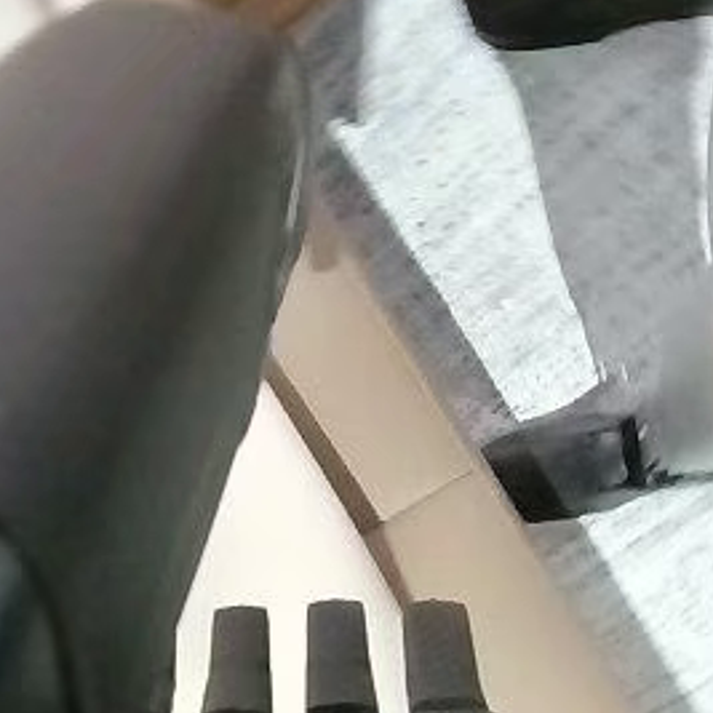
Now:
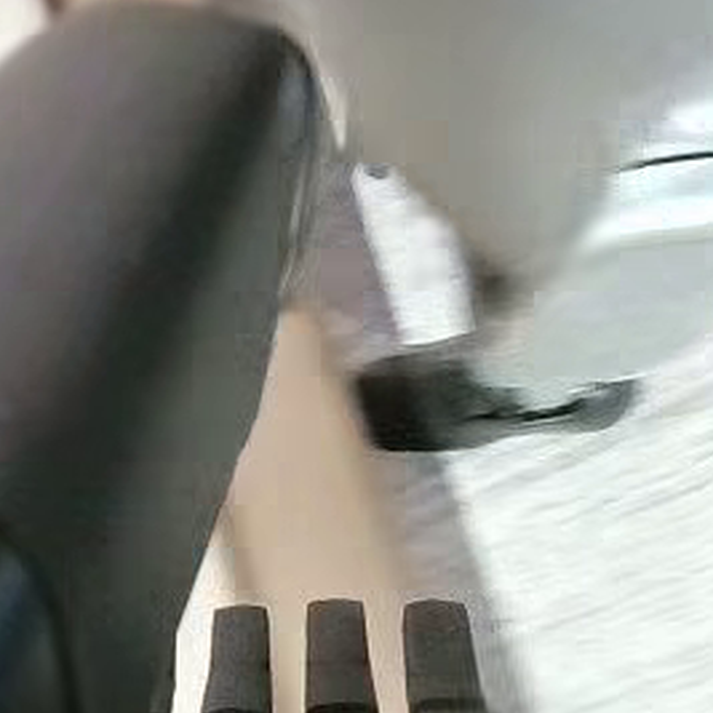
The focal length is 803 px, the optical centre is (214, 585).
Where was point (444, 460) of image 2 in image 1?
[582, 519]
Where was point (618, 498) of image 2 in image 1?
out of view
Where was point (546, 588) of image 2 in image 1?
out of view
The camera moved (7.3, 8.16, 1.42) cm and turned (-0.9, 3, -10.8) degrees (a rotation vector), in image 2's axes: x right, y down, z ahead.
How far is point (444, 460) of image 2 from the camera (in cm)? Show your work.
Match in image 1: (582, 519)
Lens distortion: small
Corrected for the turn = (582, 519) rotated by (0.9, -3, 10.8) degrees = (540, 573)
Disparity in y = 573 - 460 = 113 px
Pixels from centre = 573 - 585 = -12 px
Depth = (focal length * move down - pixels from centre * move ahead) / disparity = (803 * 8.16 - (-12) * 1.42) / 113 = (6552.48 - (-17.04)) / 113 = 6569.52 / 113 = 58.1 cm
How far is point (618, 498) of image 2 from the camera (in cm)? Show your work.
Match in image 1: out of view, so can't triangulate
Estimated depth: about 55.5 cm
